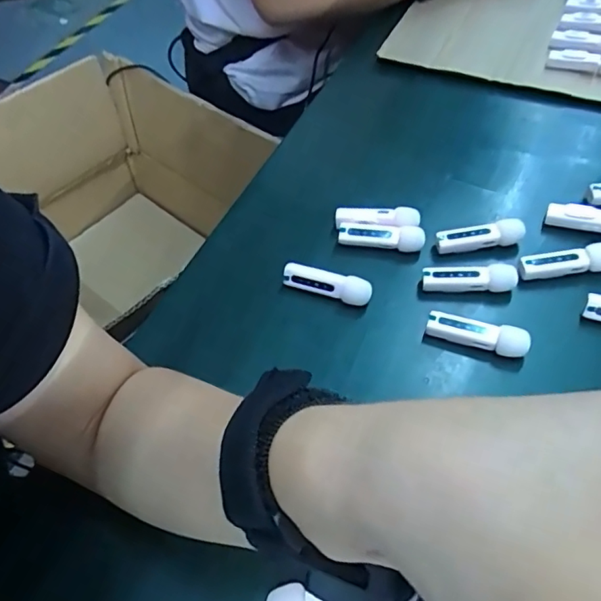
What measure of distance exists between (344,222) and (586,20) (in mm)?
372

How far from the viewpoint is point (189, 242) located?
918 millimetres

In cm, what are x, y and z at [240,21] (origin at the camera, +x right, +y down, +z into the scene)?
(-7.5, -34.9, 65.6)

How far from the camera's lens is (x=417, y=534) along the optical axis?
0.098 m

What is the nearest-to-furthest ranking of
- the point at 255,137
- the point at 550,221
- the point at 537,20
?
the point at 550,221 < the point at 537,20 < the point at 255,137

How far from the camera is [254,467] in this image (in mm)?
149

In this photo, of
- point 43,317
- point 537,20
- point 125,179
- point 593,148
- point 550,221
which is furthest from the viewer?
point 125,179

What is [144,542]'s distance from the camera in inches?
11.44

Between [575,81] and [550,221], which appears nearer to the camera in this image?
[550,221]

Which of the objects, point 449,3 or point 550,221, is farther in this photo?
point 449,3

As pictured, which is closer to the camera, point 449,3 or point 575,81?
point 575,81

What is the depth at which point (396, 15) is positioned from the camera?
0.575m

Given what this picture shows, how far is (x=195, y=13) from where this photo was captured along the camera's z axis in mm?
709

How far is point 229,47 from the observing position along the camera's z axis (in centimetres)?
73.0

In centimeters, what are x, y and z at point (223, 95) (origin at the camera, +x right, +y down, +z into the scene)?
(-11.1, -29.6, 75.9)

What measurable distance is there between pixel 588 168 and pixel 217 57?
52.2 cm

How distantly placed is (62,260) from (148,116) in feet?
1.930

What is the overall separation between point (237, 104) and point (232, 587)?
636 millimetres

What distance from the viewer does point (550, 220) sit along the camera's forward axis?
0.404 m

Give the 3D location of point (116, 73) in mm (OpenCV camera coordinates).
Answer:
(-260, -321, 740)

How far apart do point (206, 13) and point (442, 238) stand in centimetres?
50.2

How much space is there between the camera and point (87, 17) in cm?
223.6

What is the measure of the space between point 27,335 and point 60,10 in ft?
8.441
